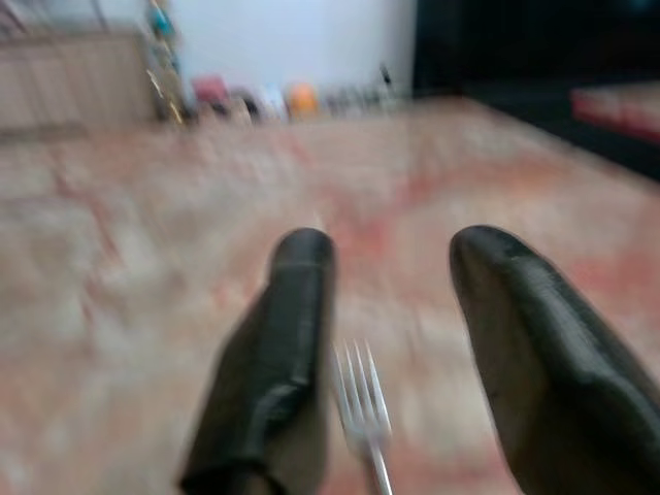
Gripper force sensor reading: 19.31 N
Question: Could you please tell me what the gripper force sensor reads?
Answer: The gripper force sensor reads 19.31 N.

Question: What's the camera's distance to the fork located at (360, 407) (cm)? Number only.
Answer: 22.7

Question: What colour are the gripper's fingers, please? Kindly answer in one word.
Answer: Black

Question: Is the surface at (62, 201) in front of the surface at (77, 374), as seen from the camera?
Answer: No

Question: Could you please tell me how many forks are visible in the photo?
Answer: There is one fork visible.

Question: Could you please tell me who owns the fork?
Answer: I'm sorry, but I can't tell who owns the fork from the photo.

